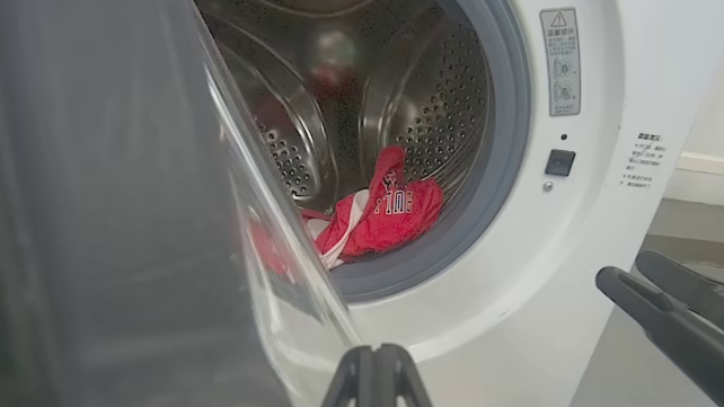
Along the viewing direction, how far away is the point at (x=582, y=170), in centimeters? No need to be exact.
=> 48
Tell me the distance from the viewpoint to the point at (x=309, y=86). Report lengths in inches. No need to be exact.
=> 32
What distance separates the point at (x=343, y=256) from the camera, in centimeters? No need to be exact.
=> 57
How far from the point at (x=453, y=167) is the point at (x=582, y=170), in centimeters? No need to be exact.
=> 13
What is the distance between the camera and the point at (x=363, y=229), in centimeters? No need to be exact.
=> 57
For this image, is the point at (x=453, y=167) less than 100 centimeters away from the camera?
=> yes
